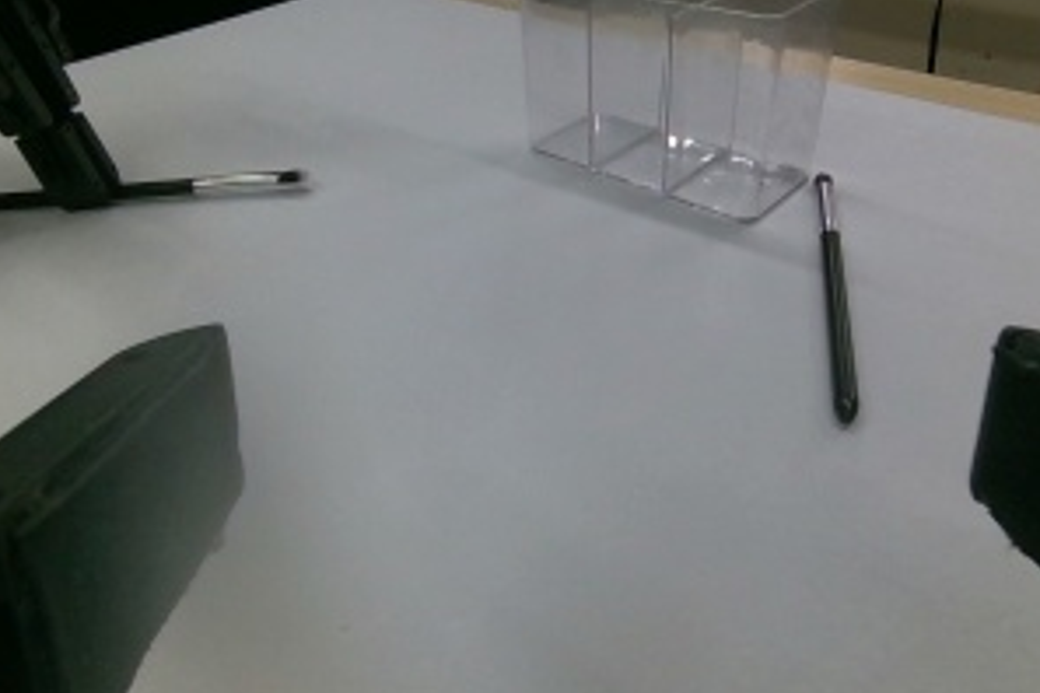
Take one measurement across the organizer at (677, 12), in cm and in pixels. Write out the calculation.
Actual size ≈ 13.1 cm
Edges: (525, 49), (825, 82)
Apparent size = √((825 − 525)² + (82 − 49)²) = 302 px
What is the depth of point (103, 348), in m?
0.272
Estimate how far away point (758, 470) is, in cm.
21.1
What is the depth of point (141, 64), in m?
0.529
